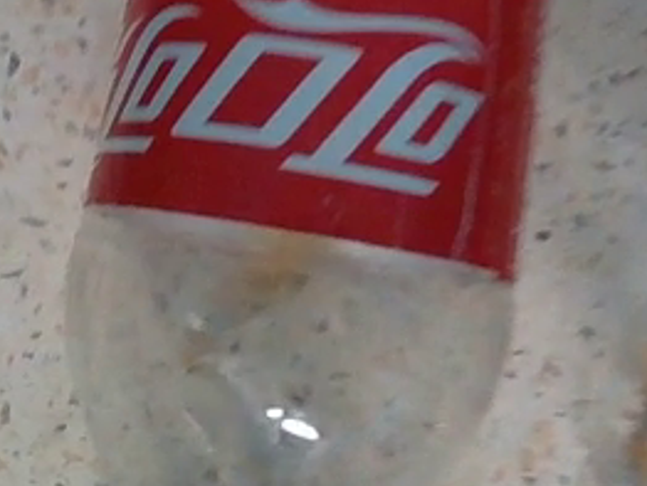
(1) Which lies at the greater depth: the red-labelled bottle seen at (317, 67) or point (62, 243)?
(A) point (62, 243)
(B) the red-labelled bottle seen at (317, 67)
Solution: (A) point (62, 243)
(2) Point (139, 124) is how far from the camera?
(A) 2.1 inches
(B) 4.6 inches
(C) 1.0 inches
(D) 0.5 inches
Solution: (B) 4.6 inches
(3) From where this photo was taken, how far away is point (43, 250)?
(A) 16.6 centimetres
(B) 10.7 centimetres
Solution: (A) 16.6 centimetres
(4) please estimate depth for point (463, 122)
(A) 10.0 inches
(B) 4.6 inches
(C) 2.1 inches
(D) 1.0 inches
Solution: (B) 4.6 inches
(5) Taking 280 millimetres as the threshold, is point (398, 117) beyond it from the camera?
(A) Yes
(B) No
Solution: (B) No
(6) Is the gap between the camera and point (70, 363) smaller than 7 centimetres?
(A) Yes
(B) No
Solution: (B) No
